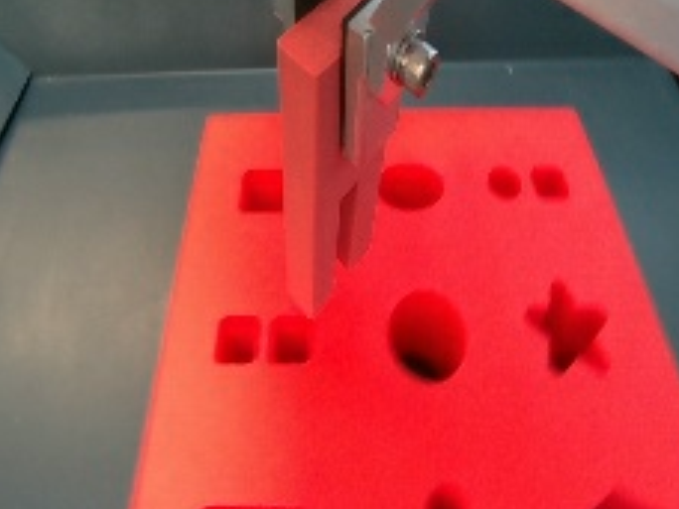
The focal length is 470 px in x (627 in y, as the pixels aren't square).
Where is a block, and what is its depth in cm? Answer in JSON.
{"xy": [495, 394], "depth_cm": 19.9}
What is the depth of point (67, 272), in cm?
29.7
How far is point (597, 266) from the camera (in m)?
0.229
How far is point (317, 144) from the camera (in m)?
0.135
